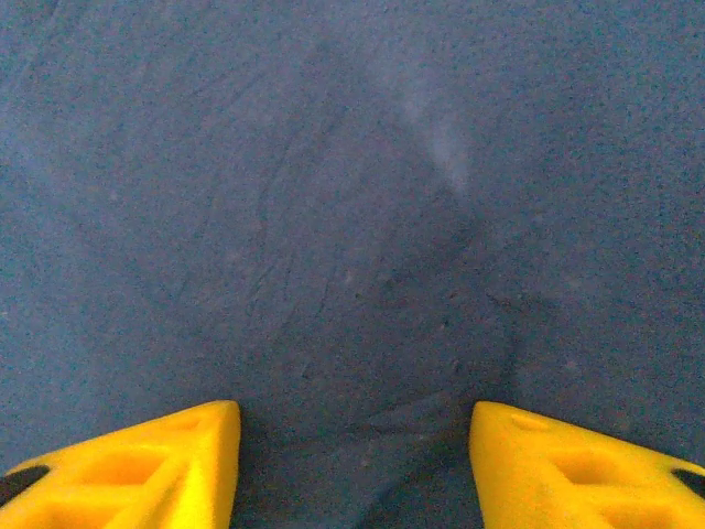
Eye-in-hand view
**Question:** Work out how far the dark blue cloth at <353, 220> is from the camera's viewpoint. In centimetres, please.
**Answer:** The dark blue cloth at <353, 220> sits about 8.1 centimetres away.

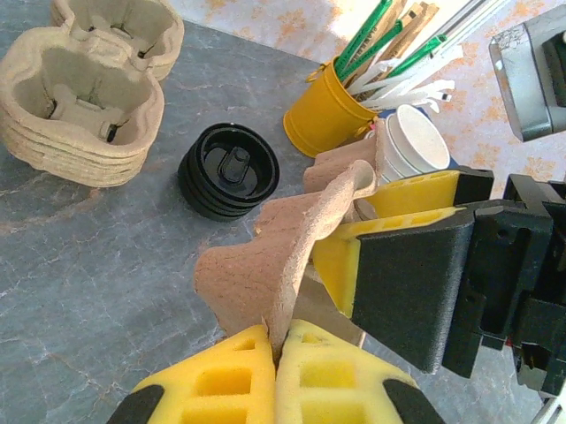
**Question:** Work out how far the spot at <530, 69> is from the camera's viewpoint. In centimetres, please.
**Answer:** The spot at <530, 69> sits about 11.6 centimetres away.

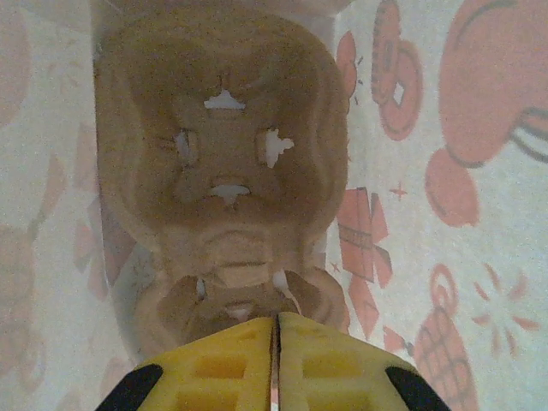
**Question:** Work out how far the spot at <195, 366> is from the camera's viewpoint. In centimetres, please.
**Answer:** The spot at <195, 366> sits about 6.8 centimetres away.

